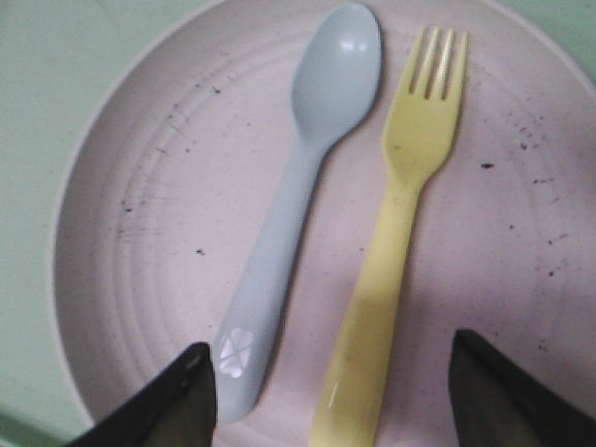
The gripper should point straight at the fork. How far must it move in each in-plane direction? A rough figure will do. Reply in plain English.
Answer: To center the fork on the tool axis, the gripper moves 2 centimetres to the right and 0 centimetres up.
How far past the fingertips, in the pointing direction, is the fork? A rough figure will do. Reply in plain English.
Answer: To be level with the fork, the gripper must still advance 7 centimetres.
